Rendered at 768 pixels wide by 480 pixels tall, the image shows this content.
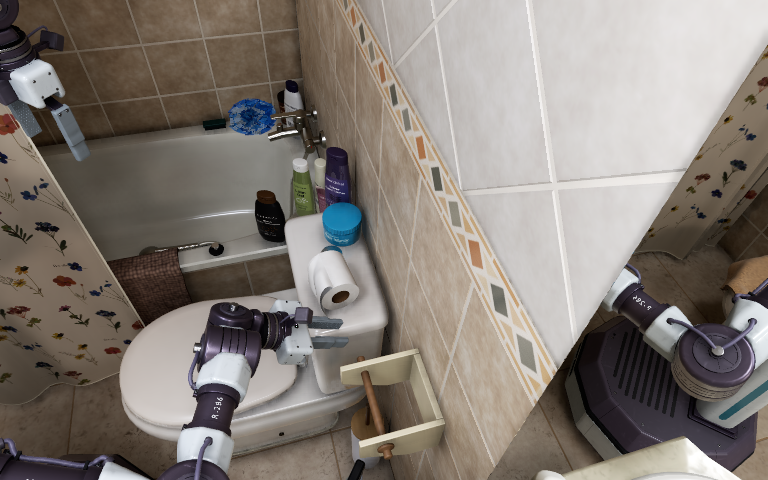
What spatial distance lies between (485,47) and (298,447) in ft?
4.875

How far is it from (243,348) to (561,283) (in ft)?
1.624

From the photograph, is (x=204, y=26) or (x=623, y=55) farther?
(x=204, y=26)

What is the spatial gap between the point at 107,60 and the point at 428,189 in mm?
1500

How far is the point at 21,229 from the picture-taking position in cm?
121.3

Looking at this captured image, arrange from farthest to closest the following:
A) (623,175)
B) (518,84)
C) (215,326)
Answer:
(215,326) → (518,84) → (623,175)

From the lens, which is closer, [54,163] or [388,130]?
[388,130]

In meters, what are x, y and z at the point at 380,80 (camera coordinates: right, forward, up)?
(-0.006, 0.866, 0.271)

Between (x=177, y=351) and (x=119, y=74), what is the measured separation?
1019 millimetres

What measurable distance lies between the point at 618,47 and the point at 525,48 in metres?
0.111

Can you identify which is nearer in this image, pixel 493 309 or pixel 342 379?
pixel 493 309

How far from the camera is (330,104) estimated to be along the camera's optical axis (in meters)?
1.438

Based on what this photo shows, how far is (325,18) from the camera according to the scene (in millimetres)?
1261

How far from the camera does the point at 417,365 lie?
939 mm

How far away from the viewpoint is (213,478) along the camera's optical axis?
608 mm

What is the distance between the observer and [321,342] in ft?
3.009

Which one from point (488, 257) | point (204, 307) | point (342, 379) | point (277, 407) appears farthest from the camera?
point (204, 307)

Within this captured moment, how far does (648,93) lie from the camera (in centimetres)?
29.7

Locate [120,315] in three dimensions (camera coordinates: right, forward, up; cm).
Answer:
(-77.9, 150.9, -22.3)

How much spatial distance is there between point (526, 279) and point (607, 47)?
0.754 feet

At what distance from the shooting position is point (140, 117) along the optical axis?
1.901 m

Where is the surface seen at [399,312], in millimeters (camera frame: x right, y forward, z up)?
(32, 1070, -152)

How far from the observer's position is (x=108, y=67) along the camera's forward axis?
1.734 metres
